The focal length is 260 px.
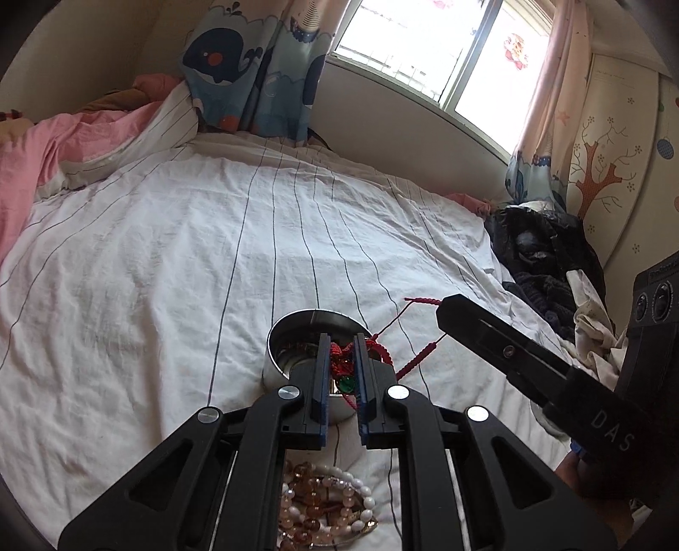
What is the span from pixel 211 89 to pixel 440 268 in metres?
0.891

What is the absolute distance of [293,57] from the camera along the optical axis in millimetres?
653

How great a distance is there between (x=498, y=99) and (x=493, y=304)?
121.4 cm

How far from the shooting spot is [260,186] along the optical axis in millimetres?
565

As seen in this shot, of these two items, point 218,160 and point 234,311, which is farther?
point 218,160

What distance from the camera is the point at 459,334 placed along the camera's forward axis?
0.105 metres

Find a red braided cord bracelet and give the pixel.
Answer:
(340, 360)

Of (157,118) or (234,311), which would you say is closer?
(234,311)

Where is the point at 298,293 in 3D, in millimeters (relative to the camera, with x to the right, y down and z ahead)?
(-48, 21, 320)

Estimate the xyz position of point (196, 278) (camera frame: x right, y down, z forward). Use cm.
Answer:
(-15.2, 0.2, 25.4)

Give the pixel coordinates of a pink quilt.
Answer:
(38, 144)

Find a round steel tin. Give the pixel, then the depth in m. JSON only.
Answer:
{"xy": [293, 335], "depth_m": 0.237}

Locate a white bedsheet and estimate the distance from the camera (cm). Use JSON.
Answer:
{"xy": [170, 275], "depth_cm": 23.0}

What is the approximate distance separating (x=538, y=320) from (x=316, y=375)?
2.091ft

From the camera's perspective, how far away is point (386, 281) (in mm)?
409

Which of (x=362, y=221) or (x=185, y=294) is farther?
(x=362, y=221)

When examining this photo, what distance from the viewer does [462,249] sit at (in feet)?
2.278

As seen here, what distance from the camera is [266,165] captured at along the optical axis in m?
0.676

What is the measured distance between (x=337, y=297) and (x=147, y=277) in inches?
8.89

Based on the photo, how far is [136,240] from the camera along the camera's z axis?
251 mm

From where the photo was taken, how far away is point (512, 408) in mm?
252
